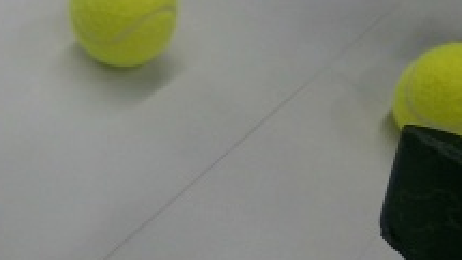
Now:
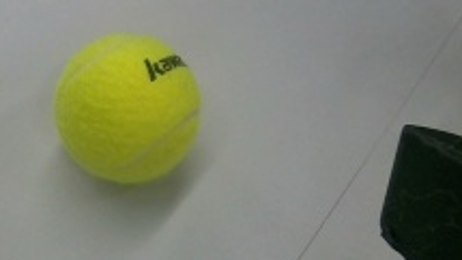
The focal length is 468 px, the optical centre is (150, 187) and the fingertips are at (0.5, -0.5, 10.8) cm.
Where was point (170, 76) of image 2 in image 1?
out of view
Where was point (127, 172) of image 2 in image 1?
[119, 47]
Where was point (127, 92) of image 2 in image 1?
out of view
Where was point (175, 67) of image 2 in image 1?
out of view
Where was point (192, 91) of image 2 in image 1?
out of view
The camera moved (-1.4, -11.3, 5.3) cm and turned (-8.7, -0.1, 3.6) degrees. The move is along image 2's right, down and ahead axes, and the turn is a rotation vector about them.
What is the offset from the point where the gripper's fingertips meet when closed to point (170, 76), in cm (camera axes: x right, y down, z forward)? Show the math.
Match in image 1: out of view, so can't triangulate
Depth: about 18.9 cm
Right of the camera = (x - centre x) * depth / focal length = (170 - 150) * 18.9 / 468 = 0.8 cm
Down from the camera = (y - centre y) * depth / focal length = (76 - 187) * 18.9 / 468 = -4.5 cm
From the fingertips = (right, down, depth) - fingertips = (0.8, -4.5, 18.9) - (0.5, -0.5, 10.8) = (0.3, -4.0, 8.1) cm
Would the fingertips close on that exact spot? no
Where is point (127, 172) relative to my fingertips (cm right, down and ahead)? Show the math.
Match in image 1: (119, 47)
Lens distortion: small
Without the rotation = (119, 47) rotated by (8.7, 0.1, -3.6) degrees = (106, -32)
Parallax in y = -32 - 172 = -204 px
Pixels from centre = -32 - 187 = -219 px
Depth = (focal length * move down - pixels from centre * move ahead) / parallax = (468 * (-11.3) - (-219) * 5.3) / (-204) = (-5288.4 - (-1160.7)) / (-204) = -4127.7 / (-204) = 20.2 cm
Right of the camera = (x - centre x) * depth / focal length = (127 - 150) * 20.2 / 468 = -1.0 cm
Down from the camera = (y - centre y) * depth / focal length = (172 - 187) * 20.2 / 468 = -0.6 cm
From the fingertips = (right, down, depth) - fingertips = (-1.0, -0.6, 20.2) - (0.5, -0.5, 10.8) = (-1.5, -0.1, 9.4) cm
Would the fingertips close on that exact spot? no
